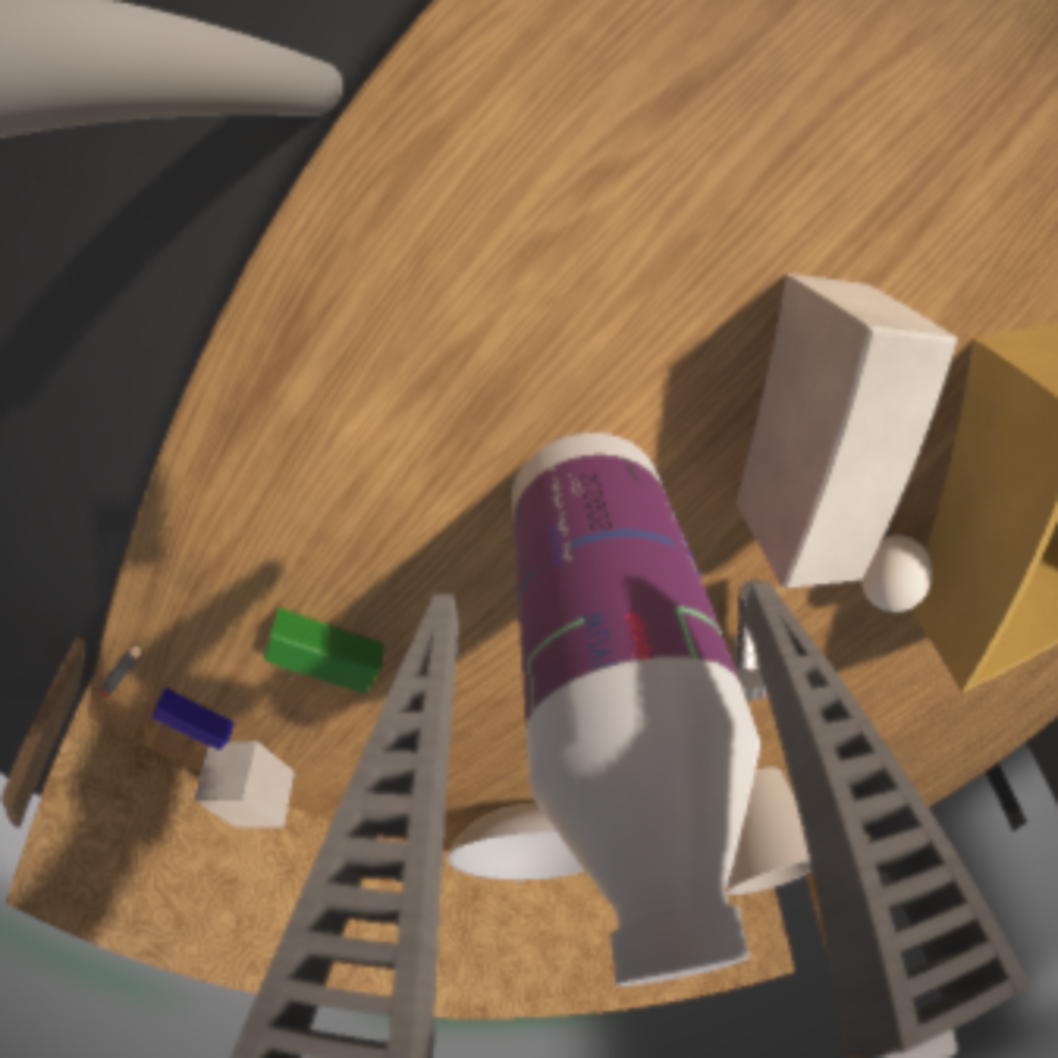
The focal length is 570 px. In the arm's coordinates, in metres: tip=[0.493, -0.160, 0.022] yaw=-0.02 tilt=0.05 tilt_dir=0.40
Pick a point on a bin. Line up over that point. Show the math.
Bin: pixel (1028, 478)
Spot straight below the gripper: (558, 397)
Error right in the picture: about 0.200 m
Error up in the picture: about -0.010 m
Picture right, in the arm's axes = (cos(yaw), sin(yaw)) = (cos(-0.02), sin(-0.02)) = (1.000, -0.020)
Picture up, in the arm's axes = (-sin(yaw), cos(yaw)) = (0.020, 1.000)
Move = error right * picture right + error up * picture up = 0.200 * (1.000, -0.020) + (-0.010) * (0.020, 1.000) = (0.200, -0.014) m
New position = tip + move = (0.493, -0.160) + (0.200, -0.014) = (0.693, -0.174) m
Distance to move = sqrt(0.200^2 + (-0.014)^2) = 0.200 m
Lined up before the move (within 0.02 m)? 0.200 >= 0.02, so no
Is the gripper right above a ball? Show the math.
Ball: pixel (896, 576)
Spot straight below the gripper: (558, 397)
Error right in the picture: about 0.167 m
Error up in the picture: about -0.081 m
Picture right, in the arm's axes = (cos(yaw), sin(yaw)) = (cos(-0.02), sin(-0.02)) = (1.000, -0.020)
Picture up, in the arm's axes = (-sin(yaw), cos(yaw)) = (0.020, 1.000)
Move = error right * picture right + error up * picture up = 0.167 * (1.000, -0.020) + (-0.081) * (0.020, 1.000) = (0.165, -0.084) m
New position = tip + move = (0.493, -0.160) + (0.165, -0.084) = (0.658, -0.244) m
Distance to move = sqrt(0.165^2 + (-0.084)^2) = 0.185 m
Lined up (within 0.02 m)? 0.185 >= 0.02, so no
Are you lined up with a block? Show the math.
Block: pixel (839, 425)
Spot straight below the gripper: (558, 397)
Error right in the picture: about 0.082 m
Error up in the picture: about 0.017 m (as if seen from straight overhead; perspective puts the point's pixel below the landing spot)
Picture right, in the arm's axes = (cos(yaw), sin(yaw)) = (cos(-0.02), sin(-0.02)) = (1.000, -0.020)
Picture up, in the arm's axes = (-sin(yaw), cos(yaw)) = (0.020, 1.000)
Move = error right * picture right + error up * picture up = 0.082 * (1.000, -0.020) + 0.017 * (0.020, 1.000) = (0.082, 0.015) m
New position = tip + move = (0.493, -0.160) + (0.082, 0.015) = (0.575, -0.145) m
Distance to move = sqrt(0.082^2 + 0.015^2) = 0.083 m
Lined up (within 0.02 m)? 0.083 >= 0.02, so no
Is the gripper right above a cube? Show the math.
Cube: pixel (246, 786)
Spot straight below the gripper: (558, 397)
Error right in the picture: about -0.206 m
Error up in the picture: about -0.254 m
Picture right, in the arm's axes = (cos(yaw), sin(yaw)) = (cos(-0.02), sin(-0.02)) = (1.000, -0.020)
Picture up, in the arm's axes = (-sin(yaw), cos(yaw)) = (0.020, 1.000)
Move = error right * picture right + error up * picture up = -0.206 * (1.000, -0.020) + (-0.254) * (0.020, 1.000) = (-0.211, -0.250) m
New position = tip + move = (0.493, -0.160) + (-0.211, -0.250) = (0.282, -0.410) m
Distance to move = sqrt((-0.211)^2 + (-0.250)^2) = 0.327 m
Lined up (within 0.02 m)? 0.327 >= 0.02, so no
